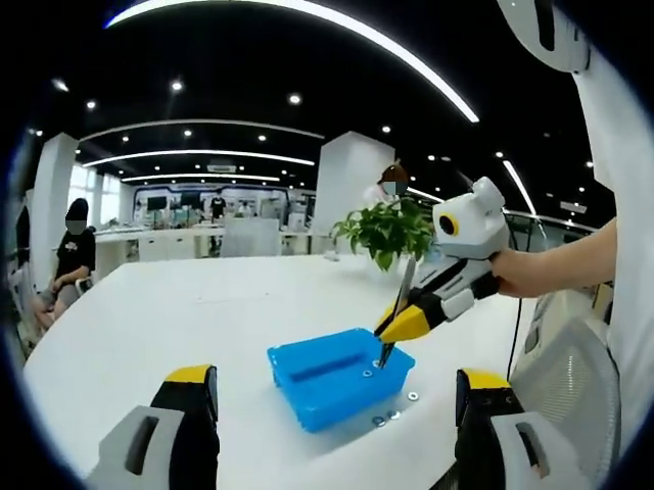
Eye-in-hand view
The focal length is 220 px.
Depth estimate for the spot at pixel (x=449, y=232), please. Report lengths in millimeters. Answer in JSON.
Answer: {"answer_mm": 207}
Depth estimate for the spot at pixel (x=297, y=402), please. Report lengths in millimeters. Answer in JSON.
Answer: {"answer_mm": 181}
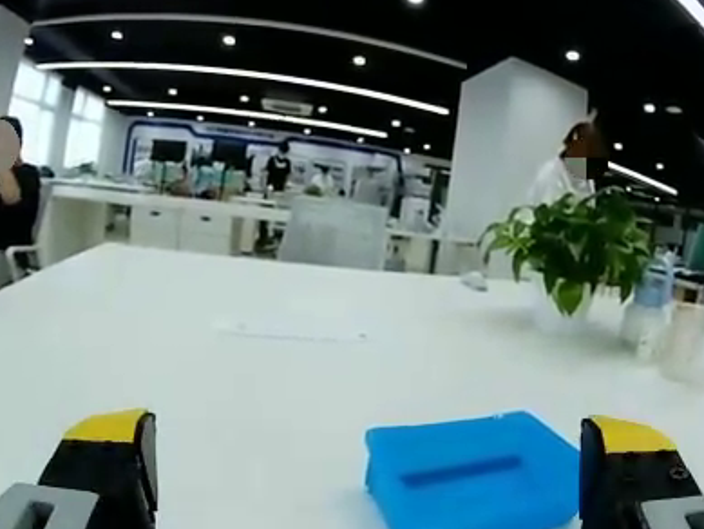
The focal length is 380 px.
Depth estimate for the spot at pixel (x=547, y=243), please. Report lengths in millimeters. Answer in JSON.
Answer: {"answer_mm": 709}
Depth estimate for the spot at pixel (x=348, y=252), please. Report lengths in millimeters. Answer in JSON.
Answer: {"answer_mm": 1764}
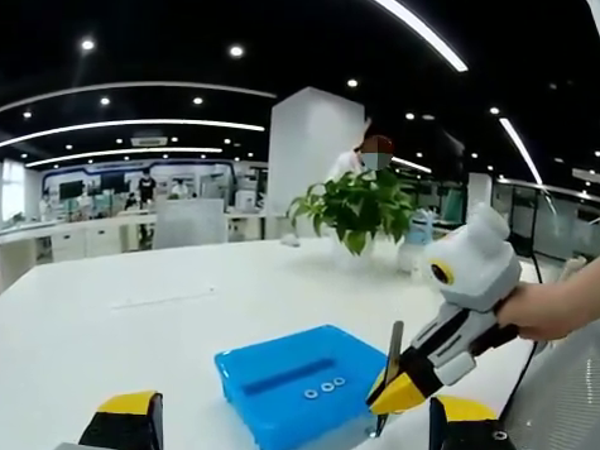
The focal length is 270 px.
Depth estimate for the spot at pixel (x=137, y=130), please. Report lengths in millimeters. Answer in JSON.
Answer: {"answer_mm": 4310}
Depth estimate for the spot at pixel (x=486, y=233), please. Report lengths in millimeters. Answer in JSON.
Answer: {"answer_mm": 172}
